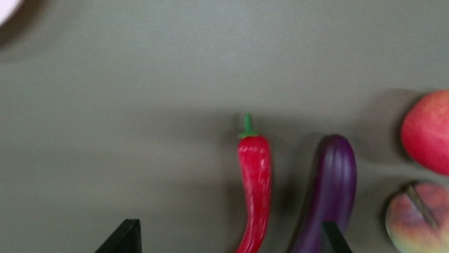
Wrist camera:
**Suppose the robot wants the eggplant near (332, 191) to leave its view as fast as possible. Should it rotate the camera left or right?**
Left.

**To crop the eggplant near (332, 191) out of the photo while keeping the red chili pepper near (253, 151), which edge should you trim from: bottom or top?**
Bottom.

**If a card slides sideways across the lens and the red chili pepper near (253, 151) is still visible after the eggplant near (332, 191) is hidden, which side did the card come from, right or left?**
Right.

